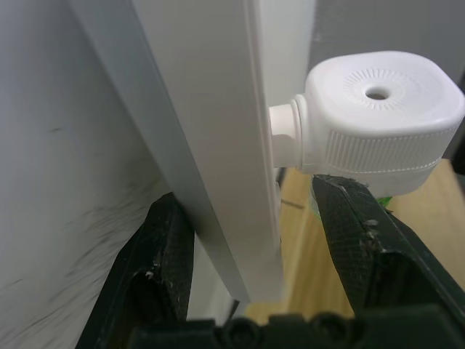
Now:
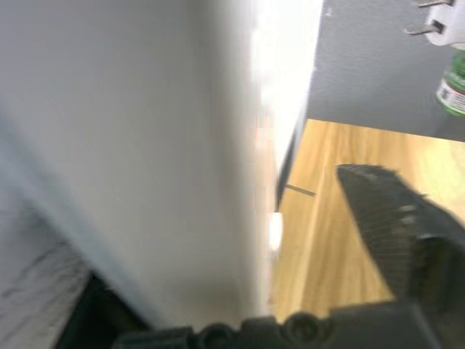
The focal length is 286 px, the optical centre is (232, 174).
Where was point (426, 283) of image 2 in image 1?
on the gripper
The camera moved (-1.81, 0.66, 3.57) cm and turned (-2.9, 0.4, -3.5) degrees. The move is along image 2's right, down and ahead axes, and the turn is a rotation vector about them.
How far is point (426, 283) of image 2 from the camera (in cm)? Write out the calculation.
Match in image 1: it moves with the camera, so can't triangulate
Estimated depth ~ 6.1 cm
